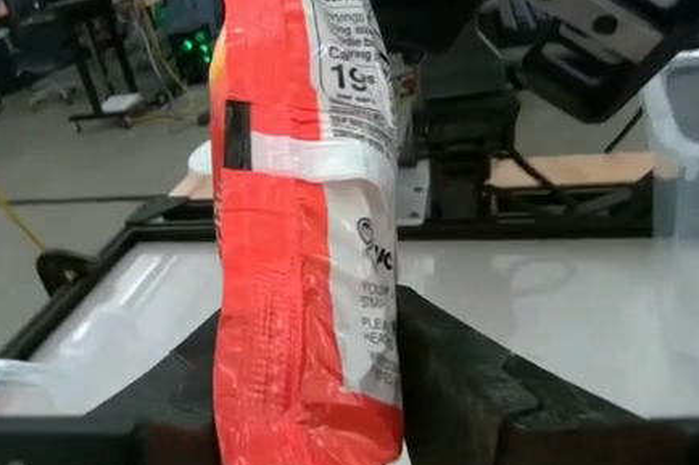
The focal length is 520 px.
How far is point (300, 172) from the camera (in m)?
0.09
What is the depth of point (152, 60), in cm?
467.7
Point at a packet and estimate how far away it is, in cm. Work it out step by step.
Location: (308, 274)
Opposite edges: (216, 224), (395, 222)
Span in the image = √((395 − 216)² + (224 − 222)²) = 179 px
Actual span ≈ 3.1 cm
Depth = focal length × actual span ÷ span in the image = 520 × 3.1 ÷ 179 = 9.0 cm
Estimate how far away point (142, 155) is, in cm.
348.3
